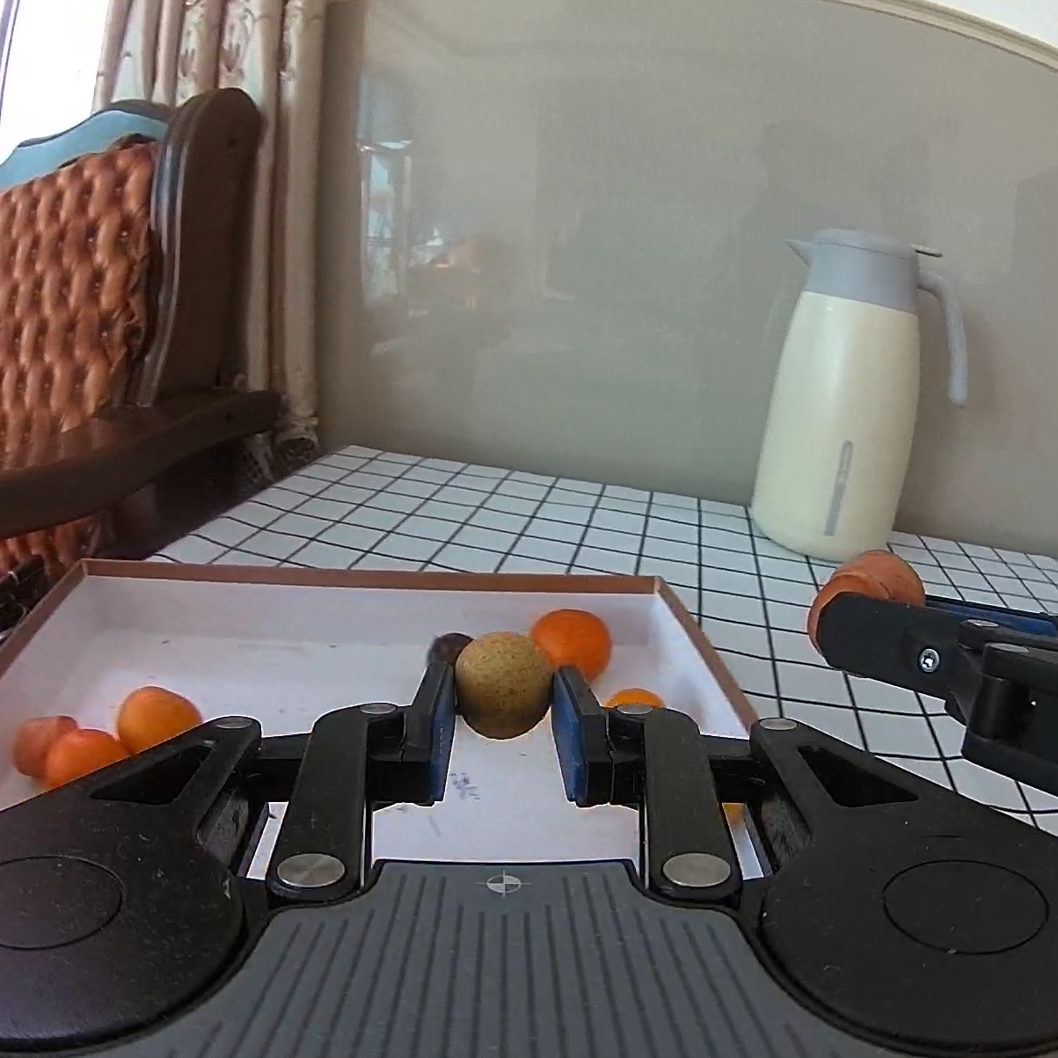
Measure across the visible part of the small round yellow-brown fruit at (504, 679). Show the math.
Physical size ≈ 2.3 cm
Endpoints: (504, 632), (504, 738)
Size in pixels = 738 - 632 = 106 px
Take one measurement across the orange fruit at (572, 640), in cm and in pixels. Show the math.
Physical size ≈ 4.1 cm
Endpoints: (533, 626), (610, 654)
Size in pixels = sqrt((610 - 533)^2 + (654 - 626)^2) = 82 px
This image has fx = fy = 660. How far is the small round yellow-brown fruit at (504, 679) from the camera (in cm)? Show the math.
Depth = focal length * physical size / size in pixels = 660 * 2.3 / 106 = 14.3 cm
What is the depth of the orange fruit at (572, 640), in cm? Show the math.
Depth = focal length * physical size / size in pixels = 660 * 4.1 / 82 = 33.0 cm
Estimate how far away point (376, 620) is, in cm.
34.2
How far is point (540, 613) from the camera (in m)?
0.350
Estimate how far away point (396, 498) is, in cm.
56.8
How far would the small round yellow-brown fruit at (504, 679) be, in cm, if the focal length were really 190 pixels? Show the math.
Depth = focal length * physical size / size in pixels = 190 * 2.3 / 106 = 4.1 cm
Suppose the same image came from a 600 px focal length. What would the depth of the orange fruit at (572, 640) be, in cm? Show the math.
Depth = focal length * physical size / size in pixels = 600 * 4.1 / 82 = 30.0 cm
